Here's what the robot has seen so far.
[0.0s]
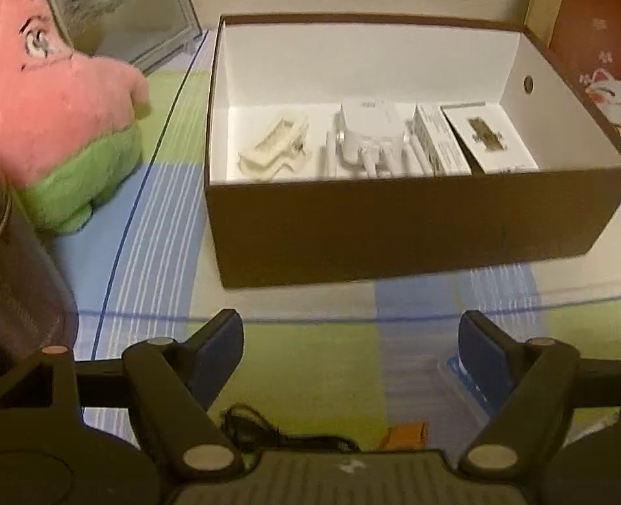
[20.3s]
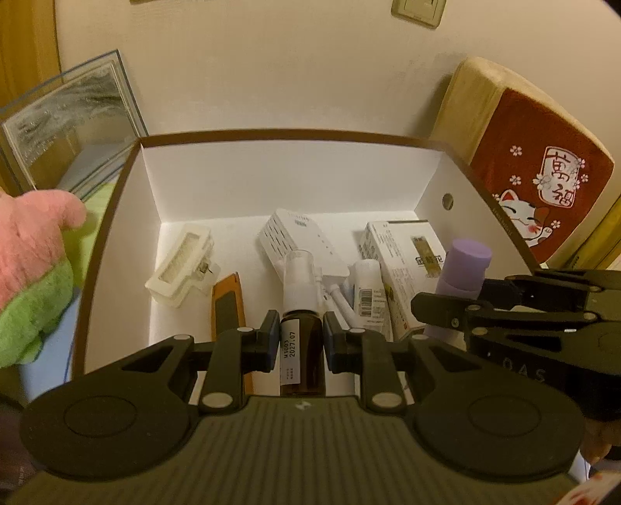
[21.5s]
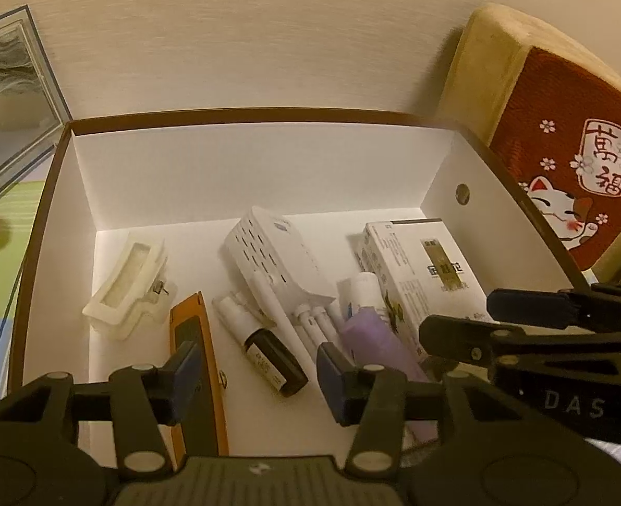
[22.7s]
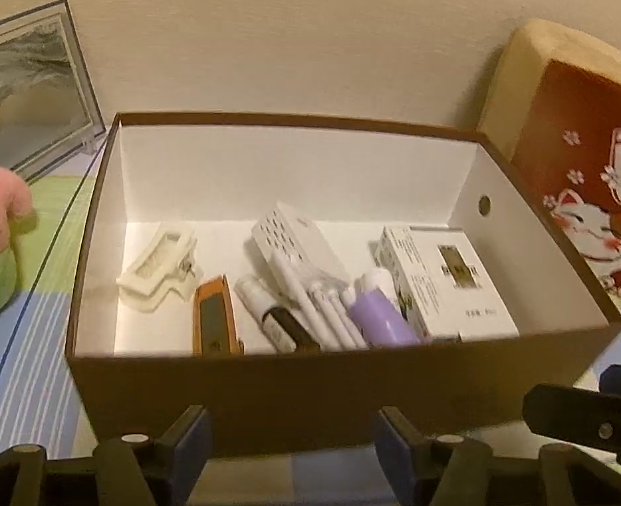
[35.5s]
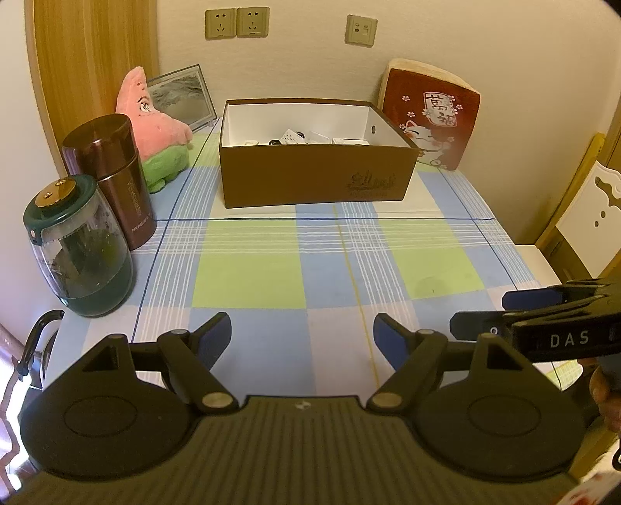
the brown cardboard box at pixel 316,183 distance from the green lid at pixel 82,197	35.4 cm.
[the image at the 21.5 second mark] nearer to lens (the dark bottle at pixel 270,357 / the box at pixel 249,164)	The dark bottle.
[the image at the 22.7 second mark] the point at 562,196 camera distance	44.5 cm.
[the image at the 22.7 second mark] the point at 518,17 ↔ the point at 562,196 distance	26.7 cm.
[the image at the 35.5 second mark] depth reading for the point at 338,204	51.5 cm.
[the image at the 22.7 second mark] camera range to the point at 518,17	54.6 cm.
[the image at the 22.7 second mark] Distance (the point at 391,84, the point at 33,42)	42.6 cm.
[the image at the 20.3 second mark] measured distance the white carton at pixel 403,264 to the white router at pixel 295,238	11.1 cm.
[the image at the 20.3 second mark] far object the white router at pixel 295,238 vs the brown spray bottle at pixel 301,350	The white router.
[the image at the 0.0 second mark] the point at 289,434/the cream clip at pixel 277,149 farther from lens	The cream clip at pixel 277,149.
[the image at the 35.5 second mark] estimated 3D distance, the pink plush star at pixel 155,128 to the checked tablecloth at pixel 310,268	36.2 cm.
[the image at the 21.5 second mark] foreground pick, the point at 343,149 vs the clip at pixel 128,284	The clip at pixel 128,284.
